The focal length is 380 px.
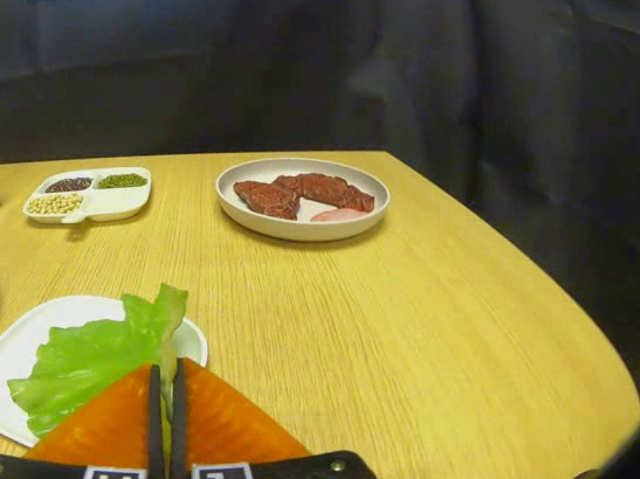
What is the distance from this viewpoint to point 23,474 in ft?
0.157

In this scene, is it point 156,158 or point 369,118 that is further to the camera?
point 369,118

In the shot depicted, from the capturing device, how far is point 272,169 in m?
0.506

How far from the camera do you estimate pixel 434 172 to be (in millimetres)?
796

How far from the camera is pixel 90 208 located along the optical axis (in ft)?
1.225

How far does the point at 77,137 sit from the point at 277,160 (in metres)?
0.403

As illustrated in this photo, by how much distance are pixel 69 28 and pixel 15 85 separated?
17.3 centimetres

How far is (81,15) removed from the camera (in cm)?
48.6

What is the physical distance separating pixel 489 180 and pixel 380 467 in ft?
2.468

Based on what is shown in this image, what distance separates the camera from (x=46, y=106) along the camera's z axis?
21.20 inches

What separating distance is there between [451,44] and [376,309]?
67.3 centimetres

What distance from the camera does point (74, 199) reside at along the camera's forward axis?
0.380 metres

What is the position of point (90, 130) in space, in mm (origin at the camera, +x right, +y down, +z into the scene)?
(-409, -236, 584)

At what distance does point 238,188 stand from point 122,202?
13.9cm

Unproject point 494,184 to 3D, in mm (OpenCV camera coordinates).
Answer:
(396, -123, 772)

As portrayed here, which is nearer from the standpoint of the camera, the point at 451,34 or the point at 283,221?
the point at 283,221

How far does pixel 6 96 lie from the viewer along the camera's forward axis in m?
0.504

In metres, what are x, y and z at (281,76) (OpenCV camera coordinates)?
(-0.050, -0.337, 0.642)

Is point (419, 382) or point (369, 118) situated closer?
point (419, 382)

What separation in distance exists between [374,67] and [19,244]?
2.275 ft

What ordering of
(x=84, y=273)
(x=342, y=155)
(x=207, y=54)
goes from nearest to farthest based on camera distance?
(x=84, y=273) → (x=207, y=54) → (x=342, y=155)

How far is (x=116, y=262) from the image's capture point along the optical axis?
1.031ft

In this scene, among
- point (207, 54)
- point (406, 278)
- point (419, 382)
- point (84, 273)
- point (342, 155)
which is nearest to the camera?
point (419, 382)
